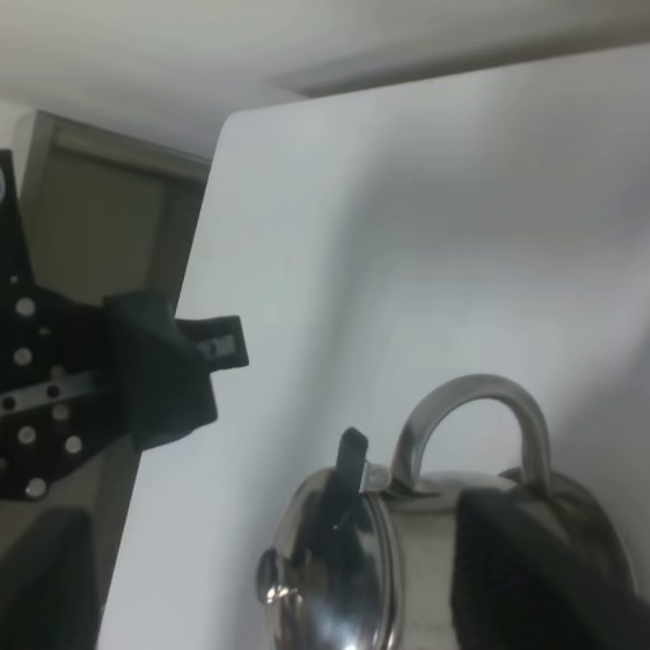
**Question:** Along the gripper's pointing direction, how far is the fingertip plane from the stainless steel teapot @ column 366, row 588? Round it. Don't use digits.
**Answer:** three inches

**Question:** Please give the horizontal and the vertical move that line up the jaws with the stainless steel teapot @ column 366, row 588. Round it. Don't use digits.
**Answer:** one inch to the right, then three inches down

